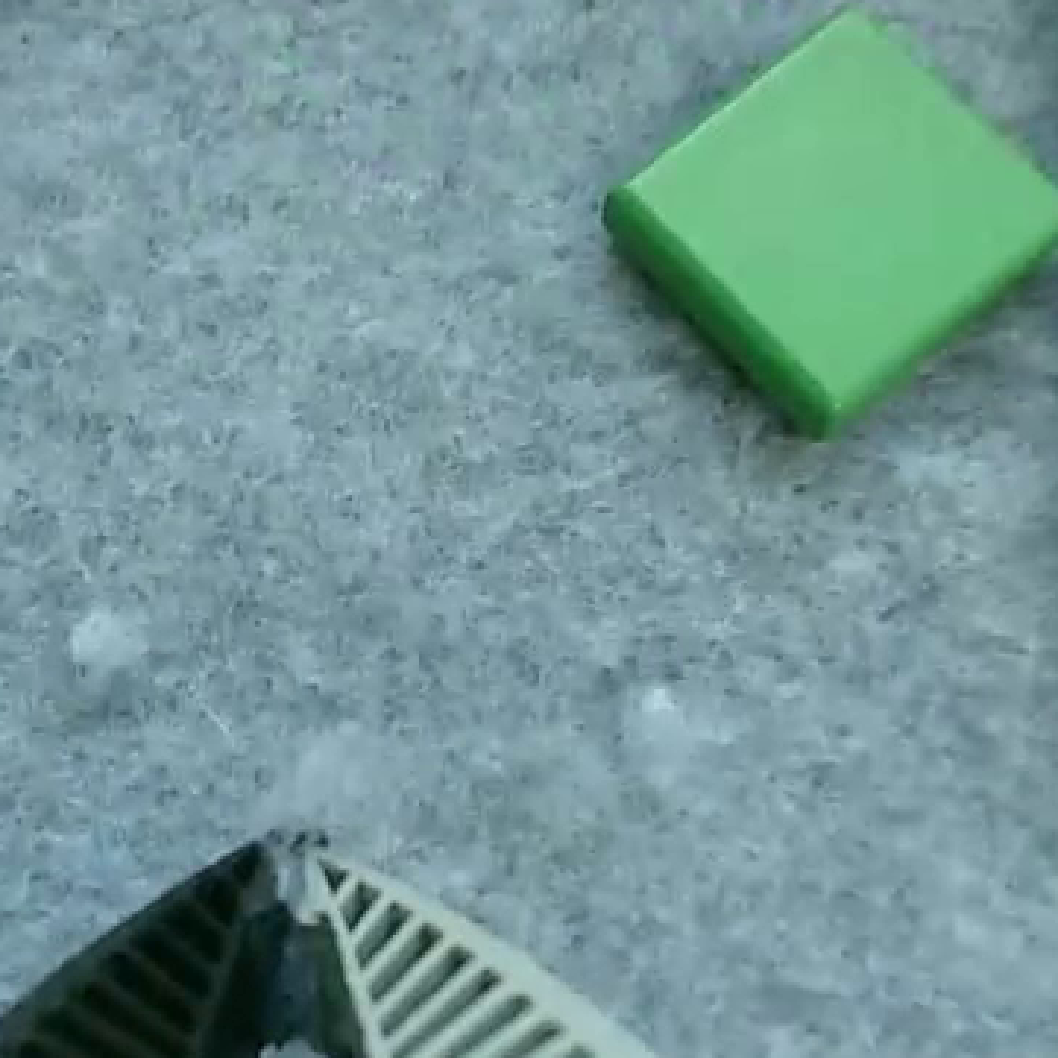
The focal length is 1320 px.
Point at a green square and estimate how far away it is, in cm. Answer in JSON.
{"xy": [842, 215], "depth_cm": 13.9}
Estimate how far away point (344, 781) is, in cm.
14.3
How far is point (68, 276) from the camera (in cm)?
15.6
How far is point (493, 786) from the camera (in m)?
0.141
